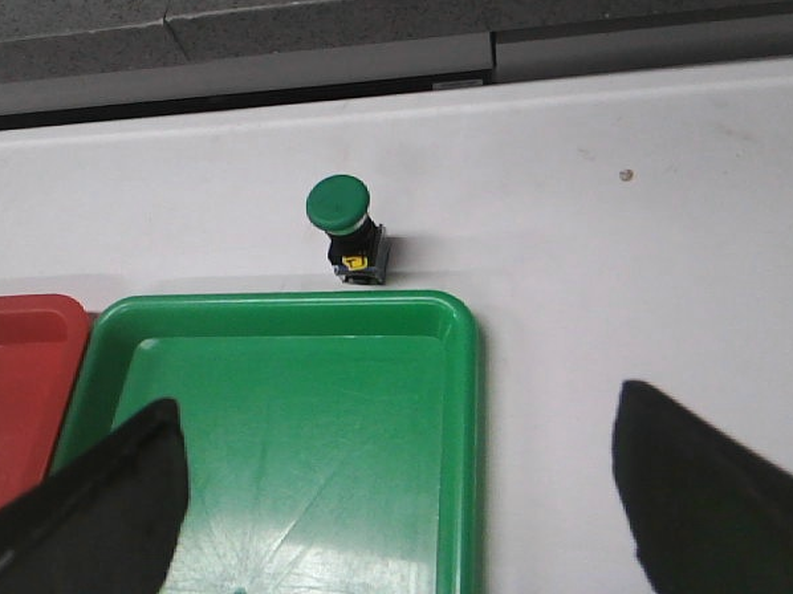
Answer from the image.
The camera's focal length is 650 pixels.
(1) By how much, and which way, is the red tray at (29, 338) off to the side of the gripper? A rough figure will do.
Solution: 10 inches left
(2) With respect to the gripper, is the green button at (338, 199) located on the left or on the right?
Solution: Left
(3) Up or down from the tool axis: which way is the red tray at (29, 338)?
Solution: Down
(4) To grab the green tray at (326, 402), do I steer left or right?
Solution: Left
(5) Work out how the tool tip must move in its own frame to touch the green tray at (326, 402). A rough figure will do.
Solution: 2 inches left / 6 inches down / 10 inches forward
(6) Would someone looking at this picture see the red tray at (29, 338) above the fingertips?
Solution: Yes
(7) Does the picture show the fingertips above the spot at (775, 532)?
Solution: Yes
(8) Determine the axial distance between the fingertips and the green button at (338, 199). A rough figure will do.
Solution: 11 inches
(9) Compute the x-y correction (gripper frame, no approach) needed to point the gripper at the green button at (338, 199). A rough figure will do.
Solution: 1 inch left, then 1 inch down
